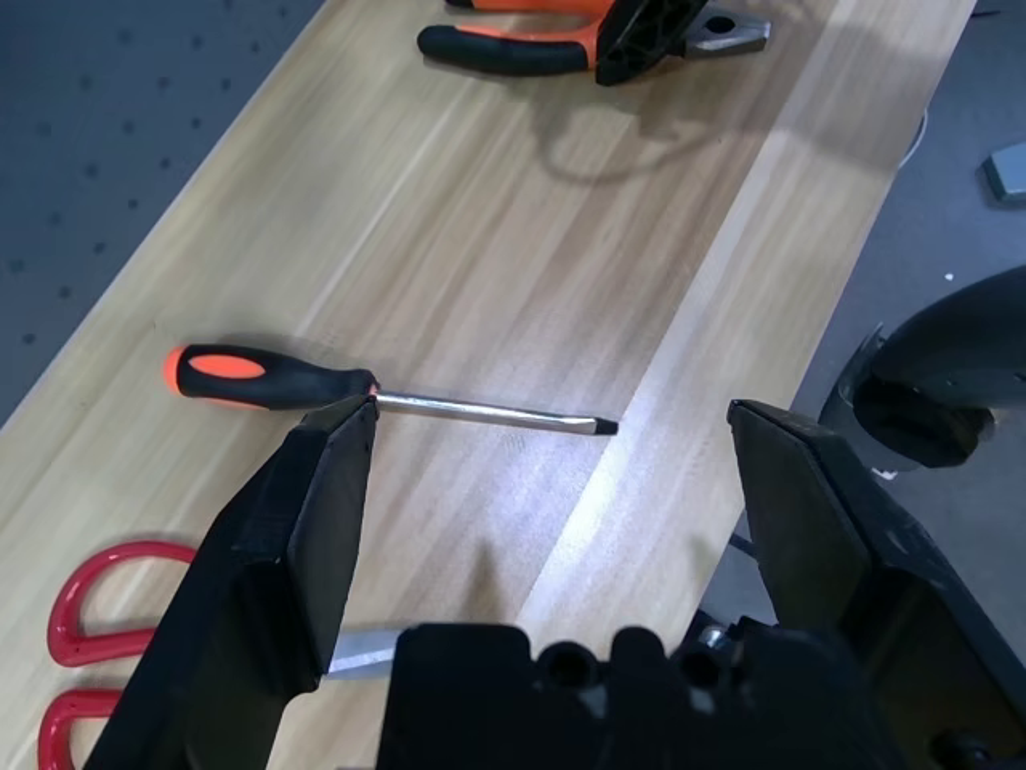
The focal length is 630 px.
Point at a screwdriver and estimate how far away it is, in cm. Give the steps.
Location: (250, 377)
Edges: (164, 366), (617, 426)
Size in the image = sqrt((617 - 164)**2 + (426 - 366)**2) = 457 px
True size ~ 18.1 cm
Distance from the camera = focal length * true size / size in the image = 630 * 18.1 / 457 = 25.0 cm
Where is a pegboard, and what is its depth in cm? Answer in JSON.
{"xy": [119, 89], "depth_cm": 25.6}
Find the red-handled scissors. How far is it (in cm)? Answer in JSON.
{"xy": [72, 648], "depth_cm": 23.4}
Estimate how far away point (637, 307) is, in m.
0.250
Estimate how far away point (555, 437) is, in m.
0.239
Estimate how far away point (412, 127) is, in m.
0.294
